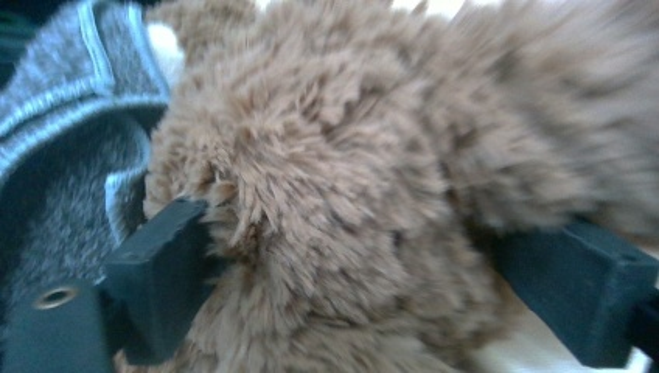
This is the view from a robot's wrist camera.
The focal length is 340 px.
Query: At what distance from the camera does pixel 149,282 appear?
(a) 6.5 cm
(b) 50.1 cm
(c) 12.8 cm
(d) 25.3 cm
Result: a
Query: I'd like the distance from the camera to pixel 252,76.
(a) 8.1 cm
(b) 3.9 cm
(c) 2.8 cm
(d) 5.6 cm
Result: a
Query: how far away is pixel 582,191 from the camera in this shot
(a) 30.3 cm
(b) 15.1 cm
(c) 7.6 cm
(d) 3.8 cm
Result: c
